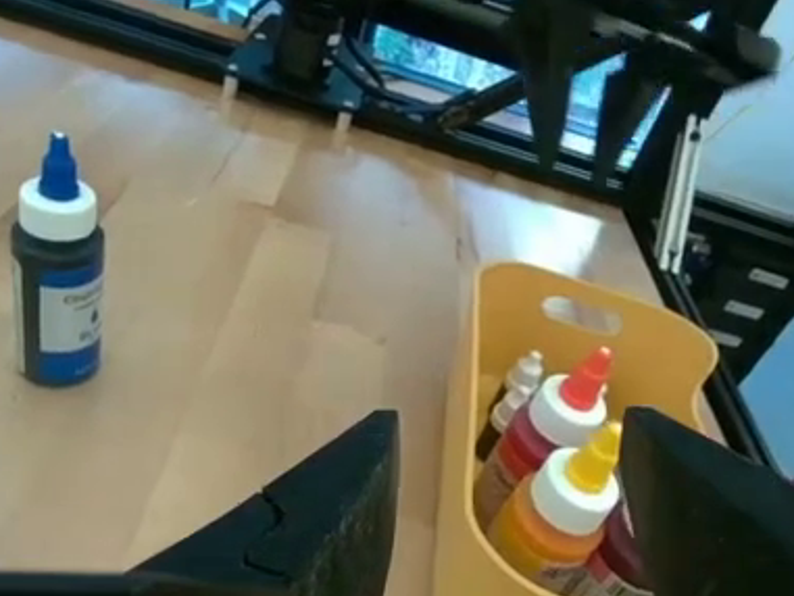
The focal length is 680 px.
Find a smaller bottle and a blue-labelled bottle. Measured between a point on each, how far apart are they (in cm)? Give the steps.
Smaller bottle: at (544, 534), depth ~ 23.7 cm
Blue-labelled bottle: at (55, 232), depth ~ 26.6 cm
Difference across the image ~ 21.9 cm
Depth difference = 26.6 - 23.7 = 2.9 cm
Distance = sqrt(difference across the image**2 + depth difference**2) = sqrt(21.9**2 + 2.9**2) = 22.1 cm
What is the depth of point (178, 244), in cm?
42.8
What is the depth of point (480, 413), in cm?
38.9
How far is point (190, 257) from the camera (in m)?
0.423
